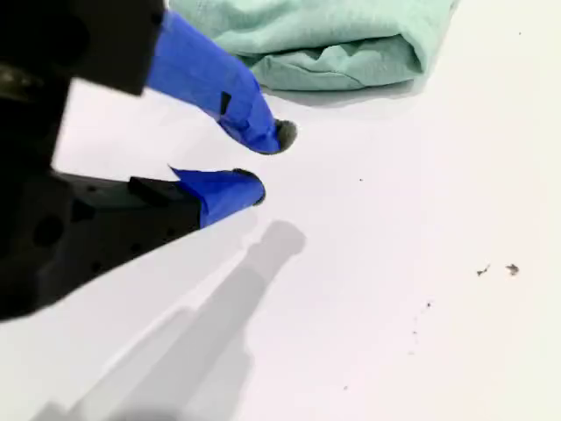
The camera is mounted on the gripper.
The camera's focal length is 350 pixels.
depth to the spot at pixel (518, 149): 79 millimeters
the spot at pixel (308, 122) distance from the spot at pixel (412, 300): 67 millimeters
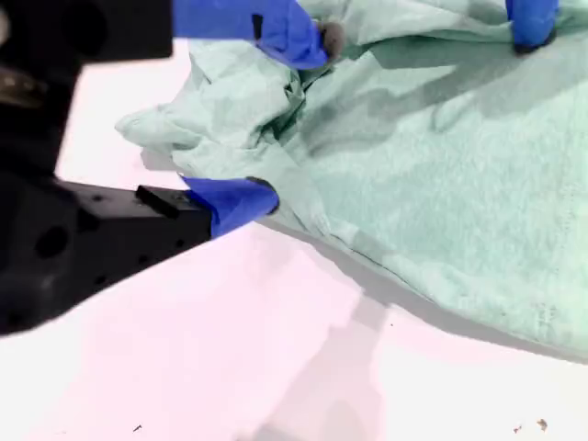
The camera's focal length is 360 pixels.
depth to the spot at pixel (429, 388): 112 millimeters
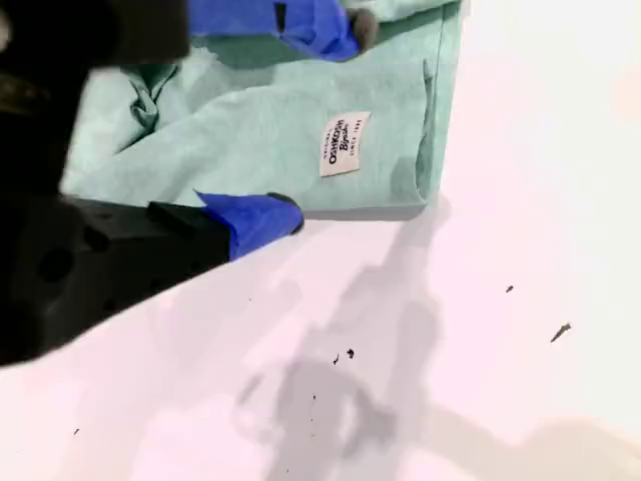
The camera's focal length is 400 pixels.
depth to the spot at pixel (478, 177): 123 millimeters
